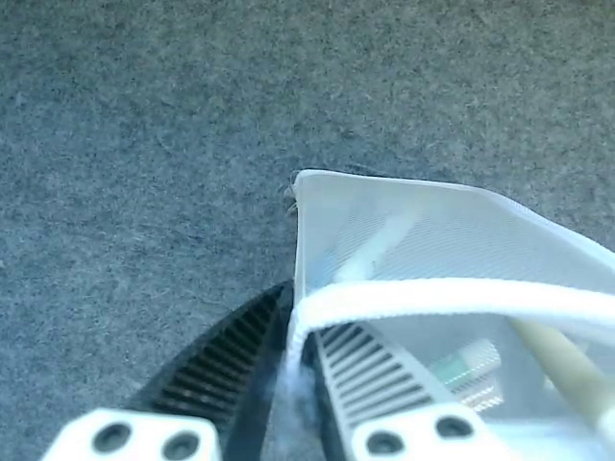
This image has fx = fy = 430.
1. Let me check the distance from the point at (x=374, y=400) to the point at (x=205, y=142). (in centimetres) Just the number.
25.0
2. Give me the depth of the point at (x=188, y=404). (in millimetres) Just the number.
85
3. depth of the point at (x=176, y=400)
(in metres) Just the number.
0.086
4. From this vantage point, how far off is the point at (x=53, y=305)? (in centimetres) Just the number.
29.3
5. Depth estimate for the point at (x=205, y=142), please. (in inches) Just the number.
11.9
